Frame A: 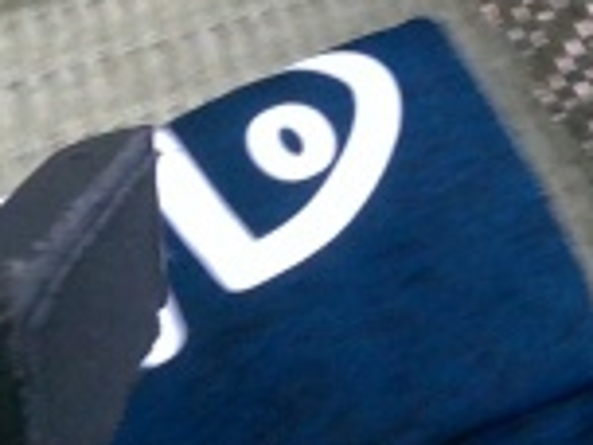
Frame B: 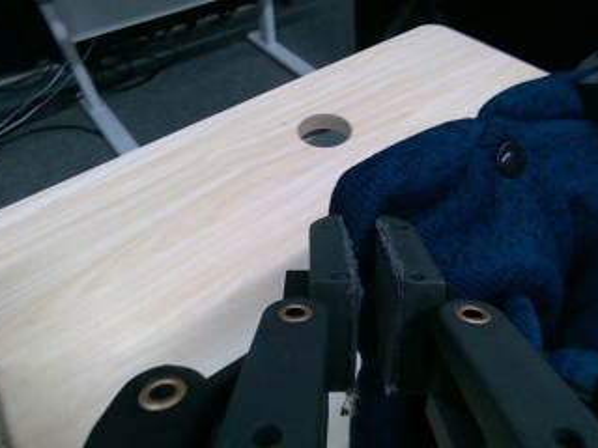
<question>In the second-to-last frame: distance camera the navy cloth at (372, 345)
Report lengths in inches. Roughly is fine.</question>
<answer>9</answer>
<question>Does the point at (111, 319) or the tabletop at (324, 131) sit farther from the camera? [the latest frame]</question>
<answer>tabletop at (324, 131)</answer>
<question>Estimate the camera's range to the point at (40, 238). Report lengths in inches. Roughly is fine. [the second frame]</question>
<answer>12</answer>
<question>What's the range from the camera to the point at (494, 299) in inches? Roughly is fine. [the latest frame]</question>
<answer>4</answer>
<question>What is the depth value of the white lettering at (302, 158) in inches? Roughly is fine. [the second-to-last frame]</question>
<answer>10</answer>
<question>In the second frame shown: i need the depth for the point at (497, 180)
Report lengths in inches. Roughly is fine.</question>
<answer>5</answer>
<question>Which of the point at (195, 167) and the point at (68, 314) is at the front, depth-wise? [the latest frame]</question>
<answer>point at (68, 314)</answer>
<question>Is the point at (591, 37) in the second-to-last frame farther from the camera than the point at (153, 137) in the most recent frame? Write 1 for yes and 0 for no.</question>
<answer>0</answer>
